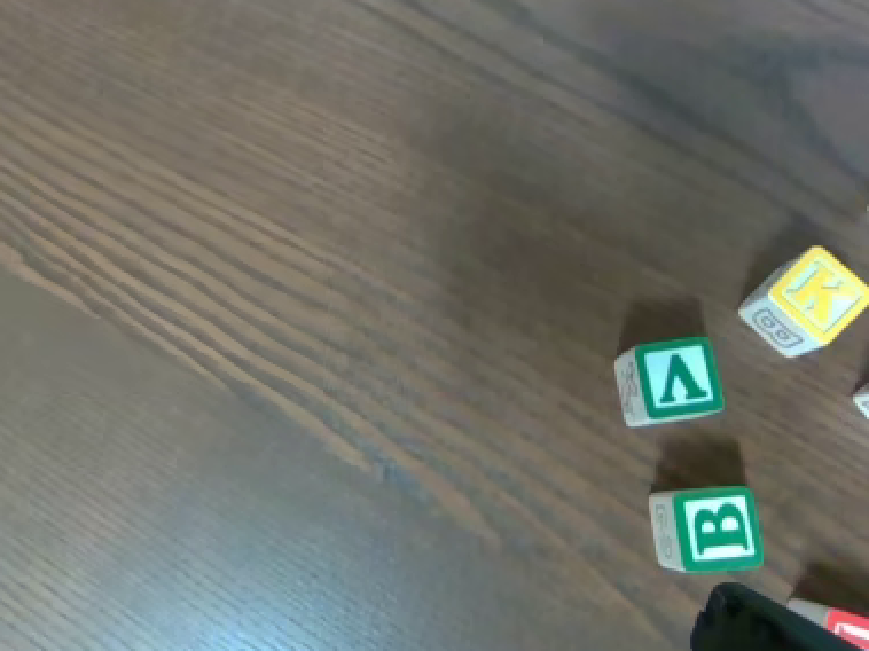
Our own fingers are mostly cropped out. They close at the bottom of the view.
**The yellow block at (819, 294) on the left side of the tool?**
No.

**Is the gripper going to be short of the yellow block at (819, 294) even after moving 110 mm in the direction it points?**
Yes.

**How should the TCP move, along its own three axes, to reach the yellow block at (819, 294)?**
Right: 194 mm / down: 31 mm / forward: 205 mm.

